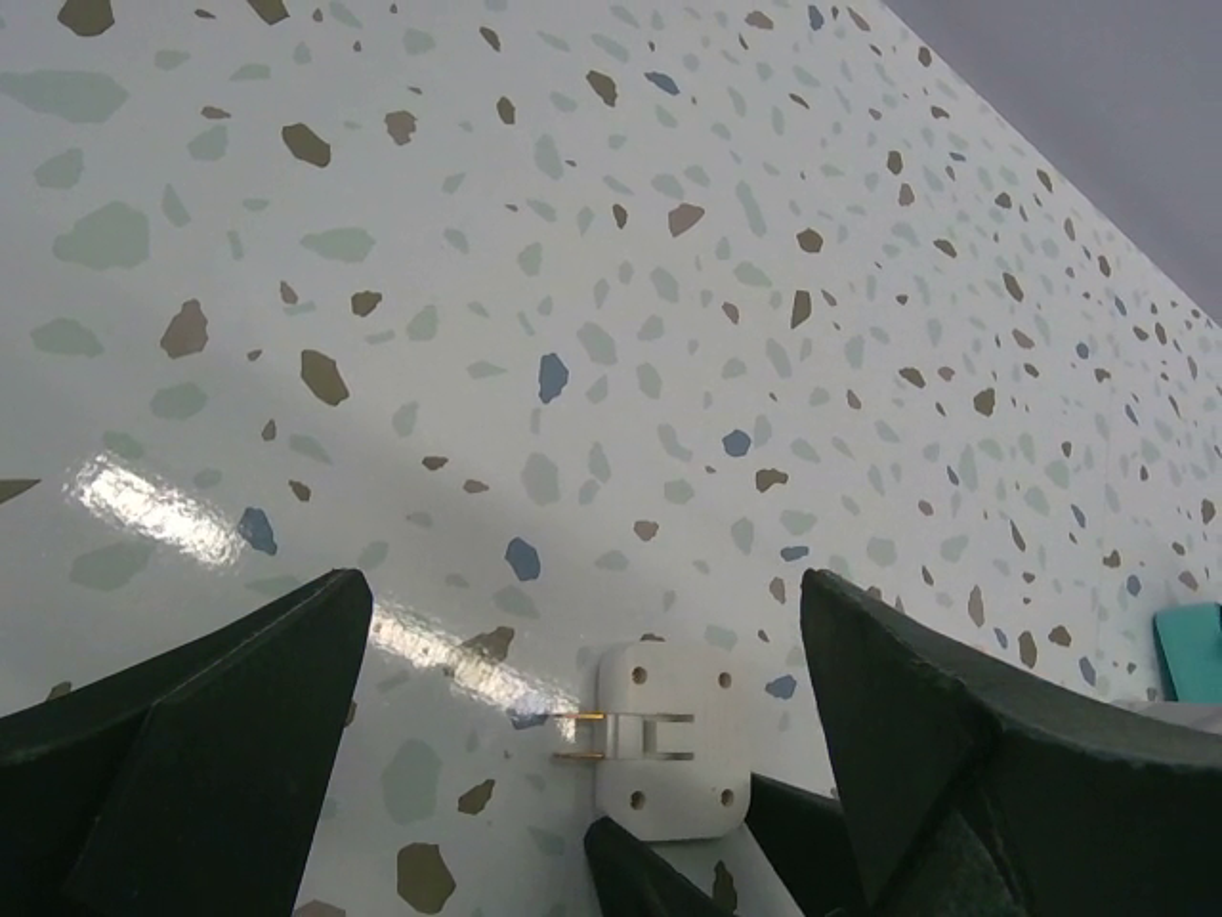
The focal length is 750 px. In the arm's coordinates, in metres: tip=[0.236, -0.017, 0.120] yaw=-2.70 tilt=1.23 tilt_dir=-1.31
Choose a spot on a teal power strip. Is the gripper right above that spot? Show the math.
Teal power strip: pixel (1190, 629)
Spot straight below the gripper: (438, 644)
Error right in the picture: about 0.425 m
Error up in the picture: about 0.027 m
Picture right, in the arm's axes = (cos(yaw), sin(yaw)) = (cos(-2.70), sin(-2.70)) = (-0.904, -0.427)
Picture up, in the arm's axes = (-sin(yaw), cos(yaw)) = (0.427, -0.904)
Move = error right * picture right + error up * picture up = 0.425 * (-0.904, -0.427) + 0.027 * (0.427, -0.904) = (-0.373, -0.206) m
Target = tip + move = (0.236, -0.017) + (-0.373, -0.206) = (-0.137, -0.223) m
Distance to move = sqrt((-0.373)^2 + (-0.206)^2) = 0.426 m
Lined up (within 0.02 m)? 0.426 >= 0.02, so no
